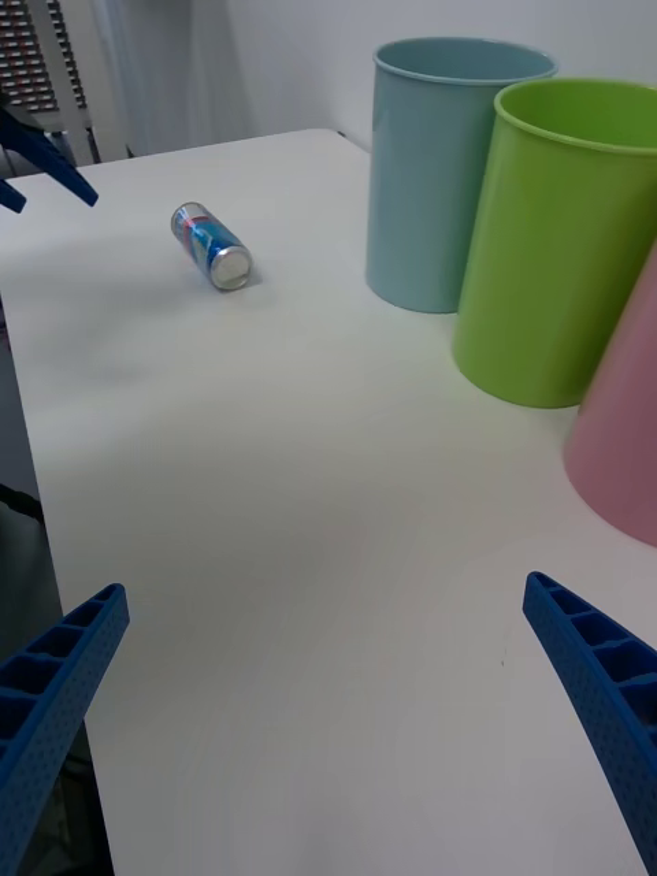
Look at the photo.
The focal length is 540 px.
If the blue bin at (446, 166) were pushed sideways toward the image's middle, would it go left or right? left
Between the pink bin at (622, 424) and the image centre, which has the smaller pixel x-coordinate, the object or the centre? the centre
